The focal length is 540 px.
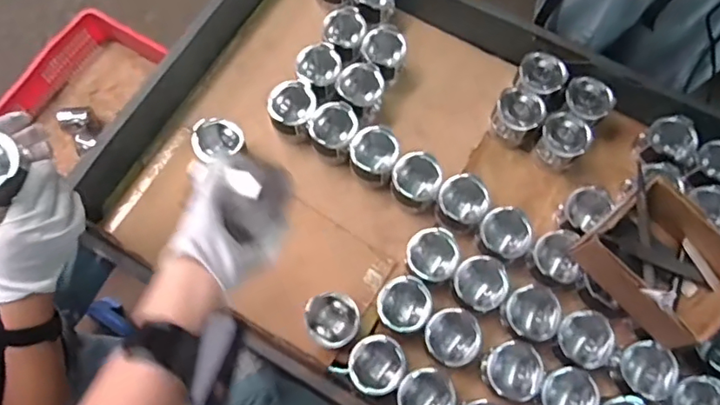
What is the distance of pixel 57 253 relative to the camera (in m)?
0.670

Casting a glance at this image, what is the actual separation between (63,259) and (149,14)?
4.302 ft

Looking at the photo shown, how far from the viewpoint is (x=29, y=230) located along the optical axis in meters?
0.634

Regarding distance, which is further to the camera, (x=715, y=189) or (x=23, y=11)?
(x=23, y=11)

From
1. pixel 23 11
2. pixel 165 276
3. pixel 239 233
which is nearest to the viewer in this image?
pixel 165 276

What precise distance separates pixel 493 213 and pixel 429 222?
0.363 ft

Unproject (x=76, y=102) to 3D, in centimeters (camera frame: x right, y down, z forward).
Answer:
(-86.8, -30.5, 164.4)

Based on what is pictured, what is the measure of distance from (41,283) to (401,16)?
2.454 feet

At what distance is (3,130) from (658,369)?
945 millimetres

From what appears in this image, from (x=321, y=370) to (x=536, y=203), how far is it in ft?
1.527

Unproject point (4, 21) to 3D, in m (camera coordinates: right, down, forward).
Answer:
(-1.156, -0.590, 1.750)

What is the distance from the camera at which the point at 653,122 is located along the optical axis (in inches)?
36.98

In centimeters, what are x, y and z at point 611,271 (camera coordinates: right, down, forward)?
(35.2, 9.7, 75.1)

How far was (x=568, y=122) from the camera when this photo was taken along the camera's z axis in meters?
0.923

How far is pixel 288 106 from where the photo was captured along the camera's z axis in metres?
0.943

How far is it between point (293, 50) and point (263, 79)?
84mm

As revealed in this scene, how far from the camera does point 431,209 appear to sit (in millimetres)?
911

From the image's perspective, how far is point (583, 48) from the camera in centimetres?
92.8

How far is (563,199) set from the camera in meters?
0.927

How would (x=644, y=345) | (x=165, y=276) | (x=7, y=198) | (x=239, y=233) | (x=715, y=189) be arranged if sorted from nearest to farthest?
(x=165, y=276) < (x=239, y=233) < (x=7, y=198) < (x=644, y=345) < (x=715, y=189)

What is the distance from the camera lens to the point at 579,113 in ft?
3.066

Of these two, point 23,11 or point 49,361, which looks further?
point 23,11
